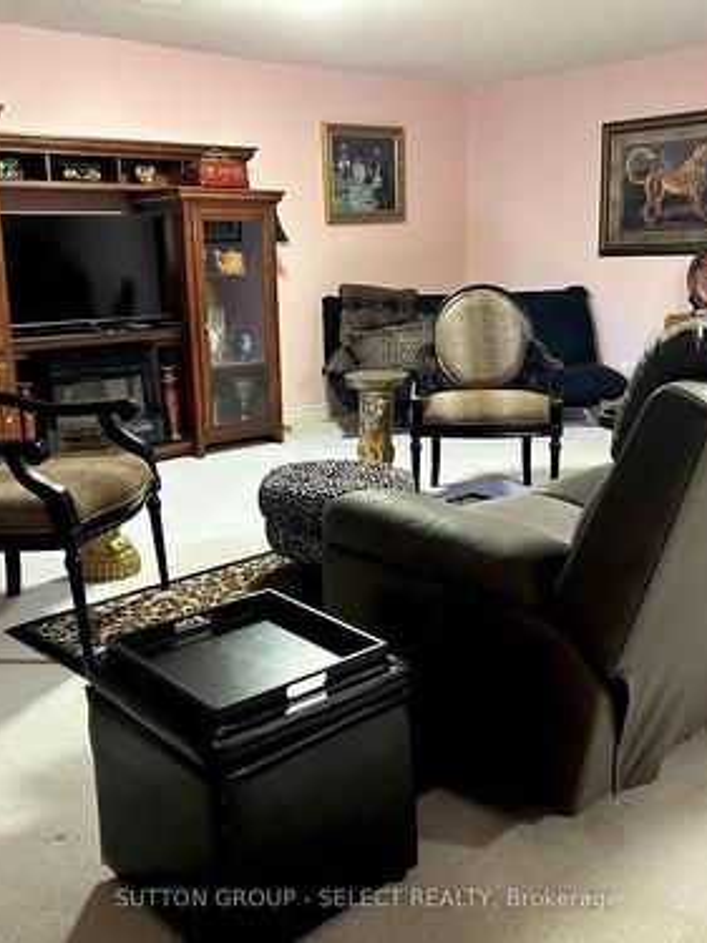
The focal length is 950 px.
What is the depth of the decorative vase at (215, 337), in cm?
531.6
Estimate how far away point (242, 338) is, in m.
5.44
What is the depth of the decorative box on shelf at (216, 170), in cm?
507.8
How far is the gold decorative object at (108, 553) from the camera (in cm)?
322.9
